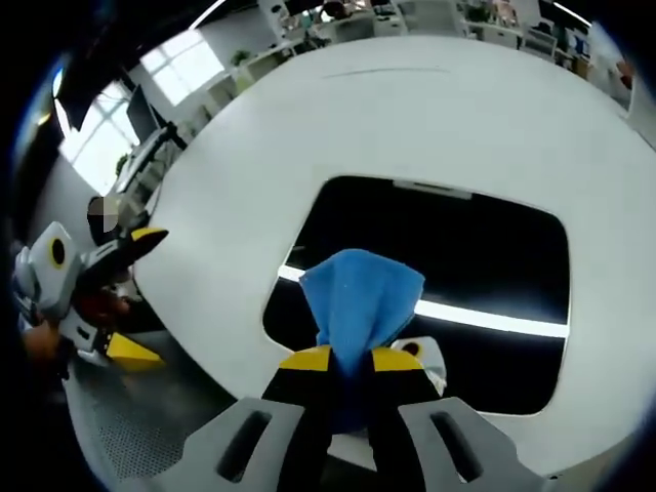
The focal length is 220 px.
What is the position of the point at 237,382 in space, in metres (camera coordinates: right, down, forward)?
(-0.089, 0.113, 0.145)

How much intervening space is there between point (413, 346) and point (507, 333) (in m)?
0.066

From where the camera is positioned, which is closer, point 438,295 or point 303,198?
point 438,295

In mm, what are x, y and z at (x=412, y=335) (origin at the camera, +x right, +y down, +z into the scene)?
(45, 53, 123)

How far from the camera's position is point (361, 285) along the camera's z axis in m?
0.110

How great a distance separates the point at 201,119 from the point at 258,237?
483.4cm

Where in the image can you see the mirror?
(460, 277)

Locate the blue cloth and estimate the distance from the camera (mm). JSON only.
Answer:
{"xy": [361, 302], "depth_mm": 107}

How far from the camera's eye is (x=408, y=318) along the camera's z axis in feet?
0.371

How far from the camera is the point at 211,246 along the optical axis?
0.754 feet

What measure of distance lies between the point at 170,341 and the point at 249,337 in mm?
131

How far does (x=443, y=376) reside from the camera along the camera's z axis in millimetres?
105

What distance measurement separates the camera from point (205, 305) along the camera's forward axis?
193 millimetres

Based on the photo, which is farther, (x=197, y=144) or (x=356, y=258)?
(x=197, y=144)

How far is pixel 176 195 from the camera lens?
0.360 m

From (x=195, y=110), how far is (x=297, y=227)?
15.957 feet

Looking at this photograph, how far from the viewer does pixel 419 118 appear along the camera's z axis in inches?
8.77

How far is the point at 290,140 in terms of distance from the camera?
0.916 ft
